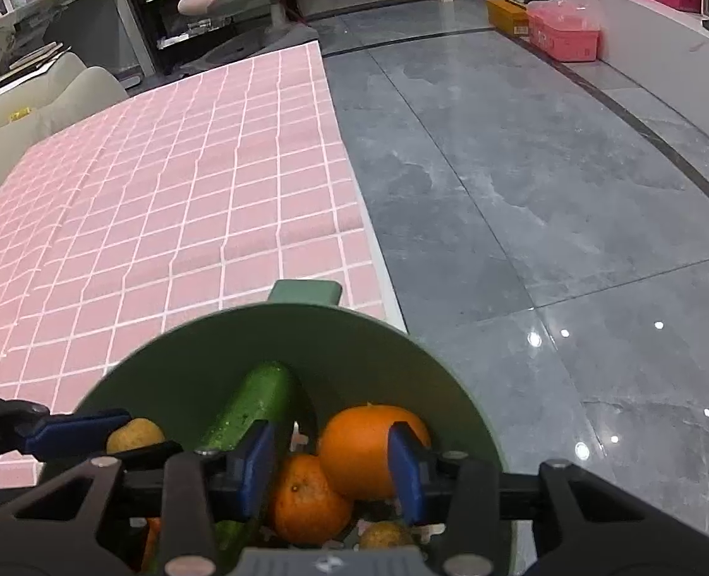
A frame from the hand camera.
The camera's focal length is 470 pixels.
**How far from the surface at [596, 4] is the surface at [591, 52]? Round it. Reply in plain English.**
Approximately 20 centimeters.

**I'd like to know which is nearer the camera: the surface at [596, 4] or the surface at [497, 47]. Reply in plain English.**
The surface at [596, 4] is in front.

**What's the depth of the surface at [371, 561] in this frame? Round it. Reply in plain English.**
I'd estimate 6 centimeters.

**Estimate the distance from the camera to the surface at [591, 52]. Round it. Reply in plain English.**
It's roughly 147 centimeters from the lens.

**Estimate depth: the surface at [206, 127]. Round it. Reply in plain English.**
Approximately 57 centimeters.

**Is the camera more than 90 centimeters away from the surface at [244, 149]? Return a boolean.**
False

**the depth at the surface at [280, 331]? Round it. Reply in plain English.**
Its depth is about 21 centimeters.

